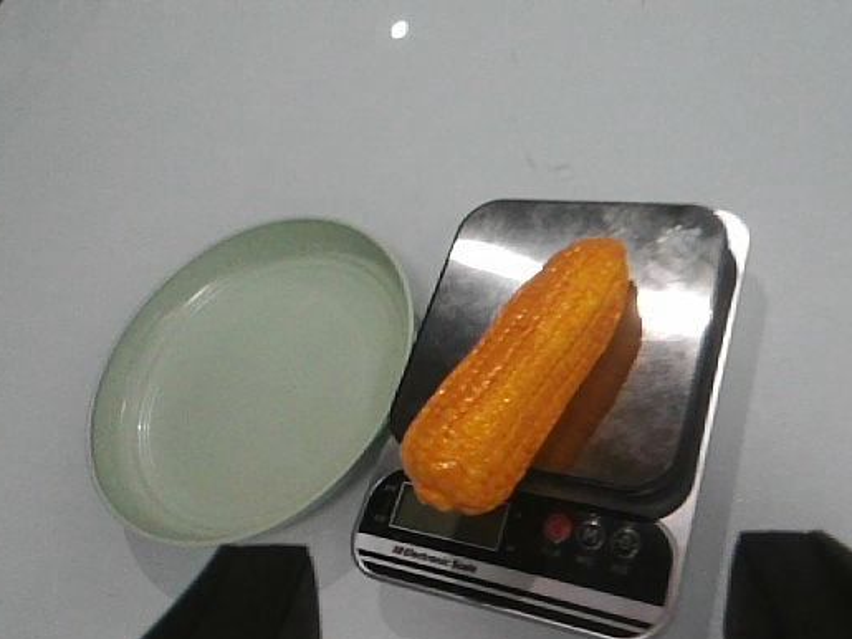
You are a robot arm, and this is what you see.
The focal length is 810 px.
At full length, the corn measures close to 0.13 m.
